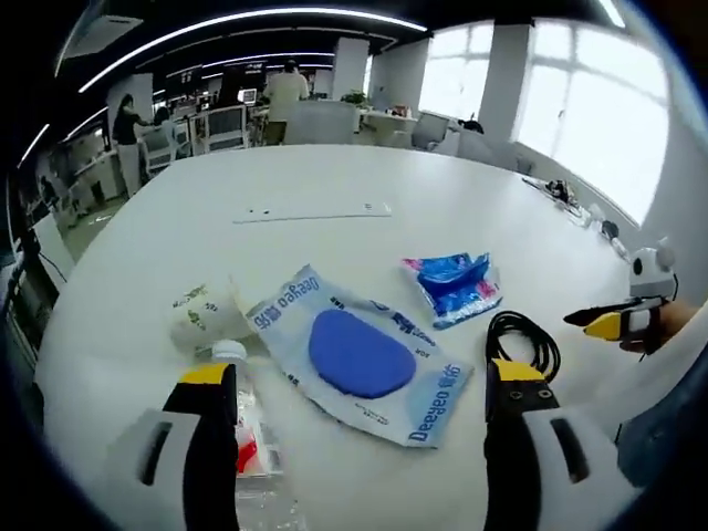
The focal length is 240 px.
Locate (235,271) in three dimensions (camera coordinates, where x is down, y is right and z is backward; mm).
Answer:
(12, -172, -285)

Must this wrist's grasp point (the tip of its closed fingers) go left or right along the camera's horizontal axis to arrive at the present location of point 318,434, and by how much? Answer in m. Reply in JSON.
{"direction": "left", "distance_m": 0.034}

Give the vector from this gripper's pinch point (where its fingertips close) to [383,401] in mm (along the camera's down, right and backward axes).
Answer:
(71, 22, -55)

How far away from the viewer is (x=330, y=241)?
1.172 feet

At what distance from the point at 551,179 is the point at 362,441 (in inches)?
101.48

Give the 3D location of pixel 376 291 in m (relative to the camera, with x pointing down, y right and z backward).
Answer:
(0.035, 0.019, -0.289)

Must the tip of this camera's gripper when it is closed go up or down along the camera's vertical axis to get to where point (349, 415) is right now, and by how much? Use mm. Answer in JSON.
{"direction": "down", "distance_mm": 76}

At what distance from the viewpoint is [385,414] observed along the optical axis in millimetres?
167

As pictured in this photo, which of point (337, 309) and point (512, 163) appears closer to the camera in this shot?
point (337, 309)

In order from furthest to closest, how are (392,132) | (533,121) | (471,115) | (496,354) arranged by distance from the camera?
(392,132), (471,115), (533,121), (496,354)

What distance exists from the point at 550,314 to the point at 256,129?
3236 millimetres

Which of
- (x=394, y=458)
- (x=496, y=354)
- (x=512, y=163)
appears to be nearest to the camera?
(x=394, y=458)

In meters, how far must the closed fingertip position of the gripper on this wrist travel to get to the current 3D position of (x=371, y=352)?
0.095

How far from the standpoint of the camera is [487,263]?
300 mm

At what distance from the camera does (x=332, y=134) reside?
54.53 inches

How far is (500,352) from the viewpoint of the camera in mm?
214

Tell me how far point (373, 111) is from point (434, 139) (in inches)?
45.15

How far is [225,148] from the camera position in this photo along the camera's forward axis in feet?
6.429

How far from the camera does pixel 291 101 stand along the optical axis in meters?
1.993

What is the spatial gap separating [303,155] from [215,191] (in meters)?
0.357

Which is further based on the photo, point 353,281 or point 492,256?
point 492,256

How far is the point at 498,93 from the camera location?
6.266 feet

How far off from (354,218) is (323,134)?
49.44 inches

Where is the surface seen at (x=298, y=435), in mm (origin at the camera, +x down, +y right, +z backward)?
(144, -53, -151)

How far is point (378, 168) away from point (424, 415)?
0.655 metres

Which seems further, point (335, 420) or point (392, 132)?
point (392, 132)

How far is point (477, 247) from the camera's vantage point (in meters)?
0.399
